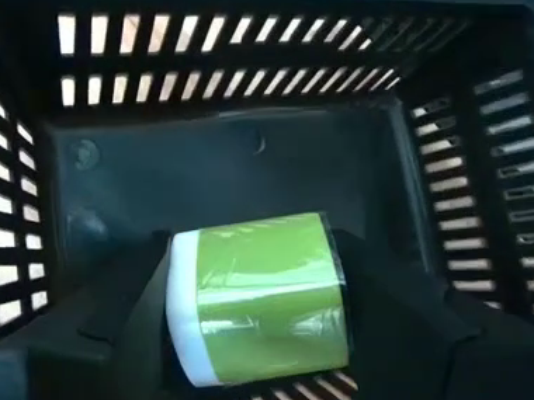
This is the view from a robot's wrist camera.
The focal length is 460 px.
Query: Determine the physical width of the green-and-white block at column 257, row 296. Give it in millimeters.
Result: 34
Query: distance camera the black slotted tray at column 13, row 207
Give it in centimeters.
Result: 10.3
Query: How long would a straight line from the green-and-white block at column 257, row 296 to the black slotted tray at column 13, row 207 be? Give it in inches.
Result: 2.3
